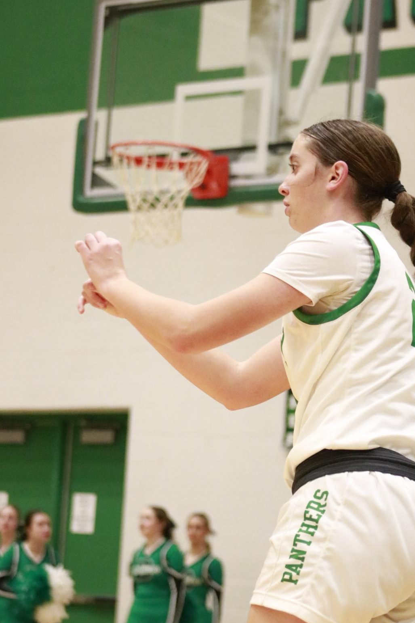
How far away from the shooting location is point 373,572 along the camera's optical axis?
3473mm

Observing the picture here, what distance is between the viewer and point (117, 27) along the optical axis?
13310mm

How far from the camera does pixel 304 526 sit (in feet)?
11.8

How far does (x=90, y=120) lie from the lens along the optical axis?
1314 cm

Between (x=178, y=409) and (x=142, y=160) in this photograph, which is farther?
(x=178, y=409)

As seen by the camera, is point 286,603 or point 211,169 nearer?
point 286,603

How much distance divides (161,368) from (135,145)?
244 inches

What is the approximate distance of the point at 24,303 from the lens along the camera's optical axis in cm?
1989

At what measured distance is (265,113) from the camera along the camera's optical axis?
1277 centimetres

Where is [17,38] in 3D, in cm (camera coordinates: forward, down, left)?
(2083, -290, 202)

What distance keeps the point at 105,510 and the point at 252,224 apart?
3.23 meters

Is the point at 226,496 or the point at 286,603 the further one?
the point at 226,496

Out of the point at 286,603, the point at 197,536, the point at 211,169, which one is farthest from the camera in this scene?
the point at 197,536

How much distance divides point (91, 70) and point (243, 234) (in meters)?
5.19

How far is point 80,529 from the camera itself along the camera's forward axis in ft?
63.5

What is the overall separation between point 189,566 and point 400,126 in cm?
425

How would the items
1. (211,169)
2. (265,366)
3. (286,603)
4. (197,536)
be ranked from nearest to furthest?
(286,603) < (265,366) < (211,169) < (197,536)

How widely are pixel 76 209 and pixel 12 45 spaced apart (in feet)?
28.9

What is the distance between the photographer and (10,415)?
20.4 metres

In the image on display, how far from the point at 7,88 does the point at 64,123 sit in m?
1.11

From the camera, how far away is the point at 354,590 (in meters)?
3.46

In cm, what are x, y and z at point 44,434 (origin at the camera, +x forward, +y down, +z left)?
(2008, 126, 167)

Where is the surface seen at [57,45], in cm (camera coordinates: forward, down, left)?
(2039, -276, 156)
